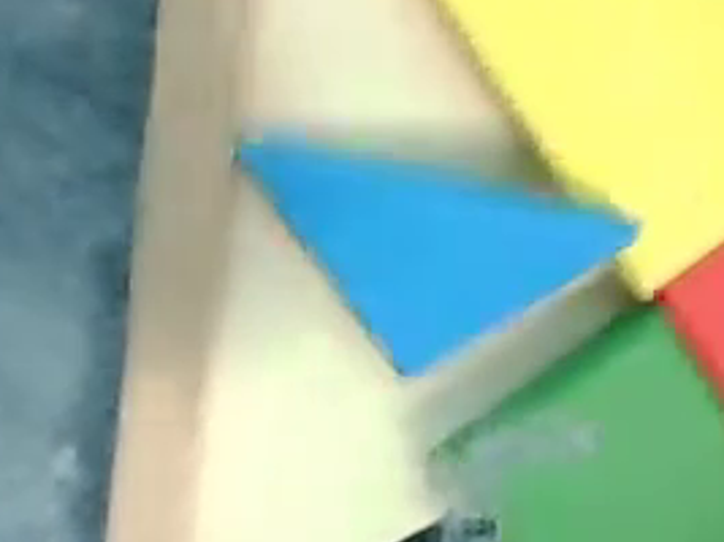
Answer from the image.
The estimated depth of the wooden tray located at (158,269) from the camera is 153 millimetres.
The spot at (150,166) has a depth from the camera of 151 millimetres.
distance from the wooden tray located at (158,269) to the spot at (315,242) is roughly 20 millimetres
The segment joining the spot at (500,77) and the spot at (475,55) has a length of 4 millimetres.
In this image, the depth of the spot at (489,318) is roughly 149 millimetres.
